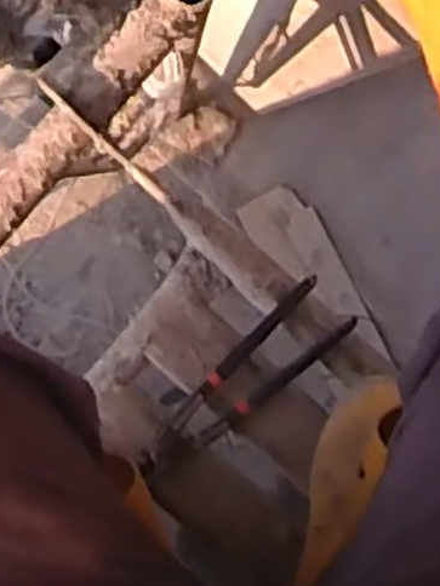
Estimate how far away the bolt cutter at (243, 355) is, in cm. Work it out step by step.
Edges: (141, 470), (356, 317)
True size parallel to the image plane ~ 22.6 cm
Size in pixels = sqrt((356 - 141)**2 + (470 - 317)**2) = 264 px
Focal length ~ 930 px
Distance from the camera = focal length * true size / size in pixels = 930 * 22.6 / 264 = 79.6 cm
